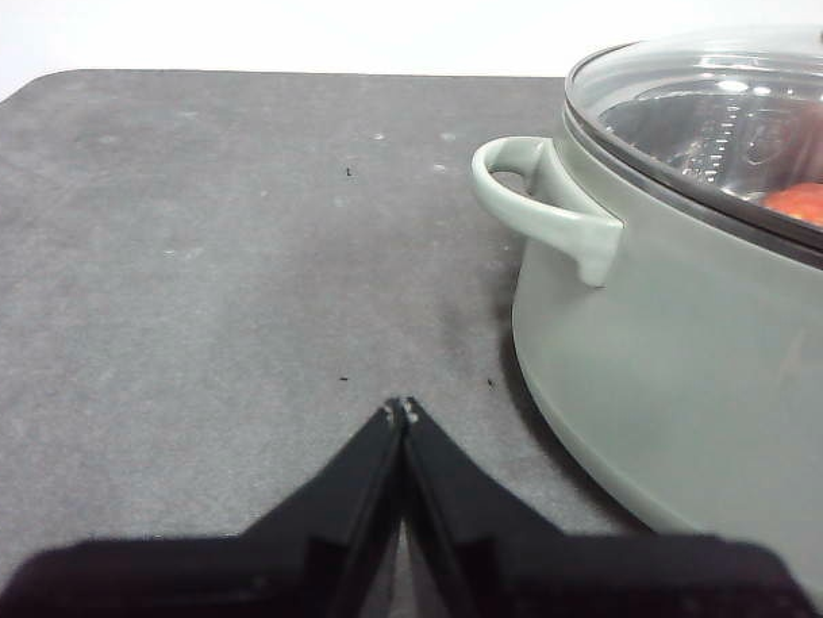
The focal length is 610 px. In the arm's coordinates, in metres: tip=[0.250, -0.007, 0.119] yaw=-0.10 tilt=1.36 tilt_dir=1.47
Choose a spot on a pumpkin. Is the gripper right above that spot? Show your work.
Pumpkin: at (797, 202)
Where the gripper would land: below the picture
Gap right in the picture ≈ 0.171 m
Gap up in the picture ≈ 0.148 m
Picture right, in the arm's axes = (cos(yaw), sin(yaw)) = (cos(-0.10), sin(-0.10)) = (0.995, -0.100)
Picture up, in the arm's axes = (-sin(yaw), cos(yaw)) = (0.100, 0.995)
Move = gap right × picture right + gap up × picture up = 0.171 × (0.995, -0.100) + 0.148 × (0.100, 0.995) = (0.185, 0.130) m
New position = tip + move = (0.250, -0.007) + (0.185, 0.130) = (0.435, 0.123) m
Length of the move = √(0.185² + 0.130²) = 0.226 m
Lined up (within 0.02 m)? 0.226 ≥ 0.02, so no
